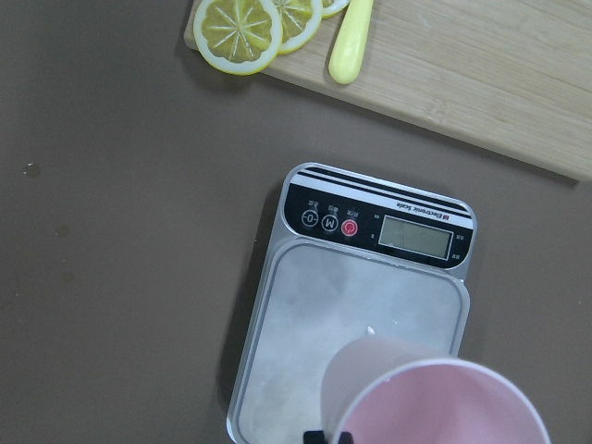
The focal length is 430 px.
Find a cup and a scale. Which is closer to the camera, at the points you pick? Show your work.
Cup: pixel (435, 407), depth ≈ 22.1 cm
Scale: pixel (306, 323), depth ≈ 28.6 cm
Depths: 22.1 < 28.6
Closer: cup
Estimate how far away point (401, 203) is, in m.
0.309
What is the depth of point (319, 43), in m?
0.299
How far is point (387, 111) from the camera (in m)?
0.316
